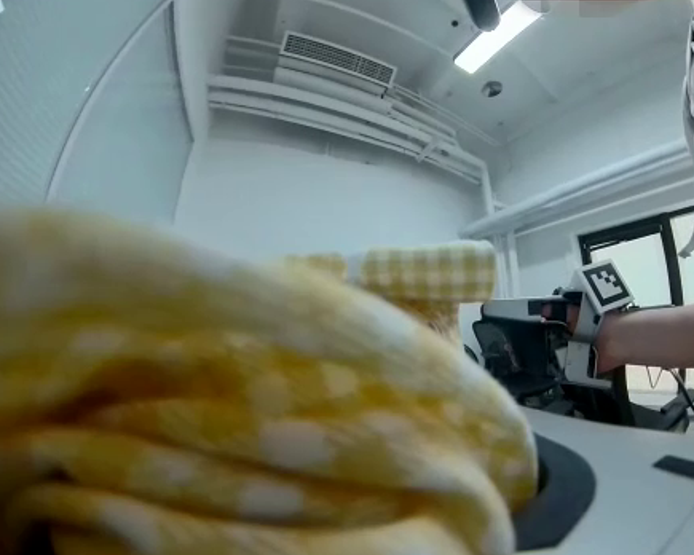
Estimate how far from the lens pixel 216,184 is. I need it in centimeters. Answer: 194.8 cm.
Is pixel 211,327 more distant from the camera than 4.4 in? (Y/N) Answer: N
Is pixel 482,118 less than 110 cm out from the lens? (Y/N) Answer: N
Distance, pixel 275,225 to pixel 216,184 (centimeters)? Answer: It's about 61.9 cm.
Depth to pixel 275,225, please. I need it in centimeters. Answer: Approximately 206.2 cm.
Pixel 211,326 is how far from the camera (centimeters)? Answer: Looks like 7.4 cm.
